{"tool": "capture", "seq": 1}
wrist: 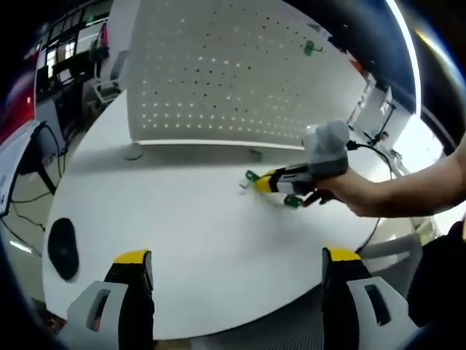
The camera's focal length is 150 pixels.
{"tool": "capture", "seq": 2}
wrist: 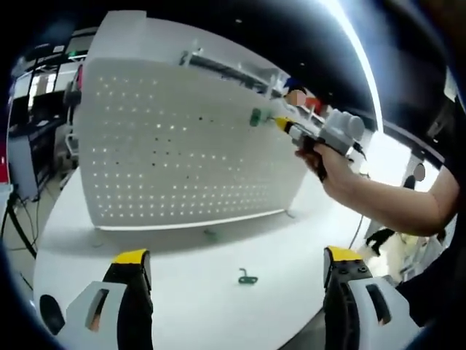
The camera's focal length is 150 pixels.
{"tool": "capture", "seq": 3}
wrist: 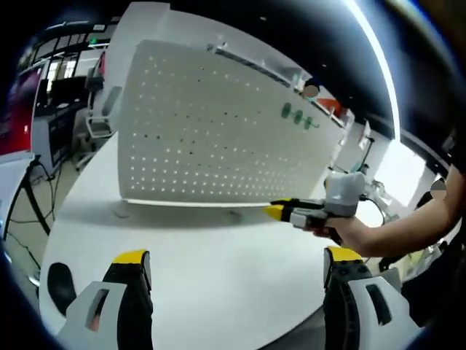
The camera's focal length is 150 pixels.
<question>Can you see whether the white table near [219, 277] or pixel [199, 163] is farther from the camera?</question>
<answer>Pixel [199, 163].</answer>
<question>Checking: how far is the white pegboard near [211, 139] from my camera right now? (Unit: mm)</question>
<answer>~330 mm.</answer>
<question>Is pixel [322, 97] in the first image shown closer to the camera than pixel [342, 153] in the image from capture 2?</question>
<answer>No.</answer>
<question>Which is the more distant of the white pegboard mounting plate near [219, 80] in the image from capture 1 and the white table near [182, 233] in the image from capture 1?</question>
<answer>The white pegboard mounting plate.</answer>
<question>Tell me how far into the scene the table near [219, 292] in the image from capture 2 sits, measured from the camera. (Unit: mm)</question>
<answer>~251 mm.</answer>
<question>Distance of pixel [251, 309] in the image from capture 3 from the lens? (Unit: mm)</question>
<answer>~208 mm.</answer>
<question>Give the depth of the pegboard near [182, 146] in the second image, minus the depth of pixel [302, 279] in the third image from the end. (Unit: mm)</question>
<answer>89 mm.</answer>
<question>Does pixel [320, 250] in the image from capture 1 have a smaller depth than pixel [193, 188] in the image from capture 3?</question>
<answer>Yes.</answer>
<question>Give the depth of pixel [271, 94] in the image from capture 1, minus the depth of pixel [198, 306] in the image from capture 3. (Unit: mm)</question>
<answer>138 mm.</answer>
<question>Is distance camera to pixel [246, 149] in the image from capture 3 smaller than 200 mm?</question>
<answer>No.</answer>
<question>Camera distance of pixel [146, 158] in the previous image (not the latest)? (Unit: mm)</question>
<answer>~262 mm.</answer>
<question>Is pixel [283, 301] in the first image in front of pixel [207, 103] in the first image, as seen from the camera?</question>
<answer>Yes.</answer>
